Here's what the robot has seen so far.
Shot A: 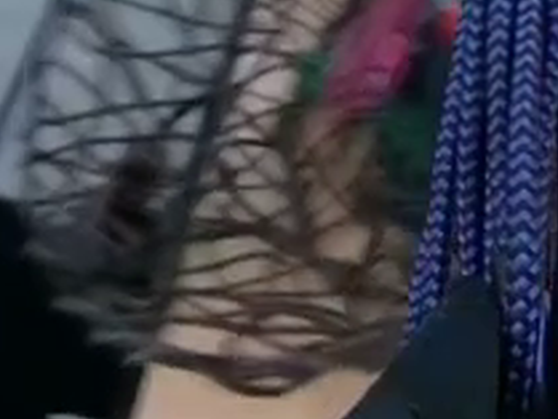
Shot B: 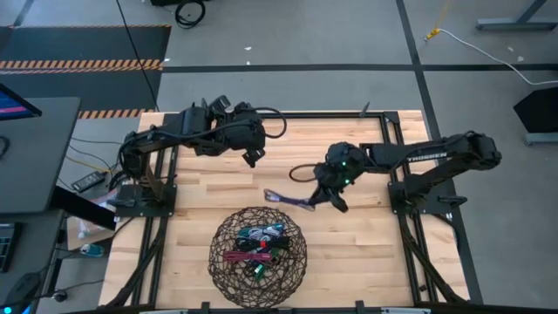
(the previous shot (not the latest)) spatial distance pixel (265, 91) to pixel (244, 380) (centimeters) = 15.5
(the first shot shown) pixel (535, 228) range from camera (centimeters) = 10.0
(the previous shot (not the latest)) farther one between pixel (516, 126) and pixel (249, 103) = pixel (249, 103)
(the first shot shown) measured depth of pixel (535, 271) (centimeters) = 9.8
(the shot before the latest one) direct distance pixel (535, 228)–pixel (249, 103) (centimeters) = 37.5
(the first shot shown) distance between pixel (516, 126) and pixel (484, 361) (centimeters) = 3.7
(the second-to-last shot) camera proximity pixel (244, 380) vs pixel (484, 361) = pixel (484, 361)
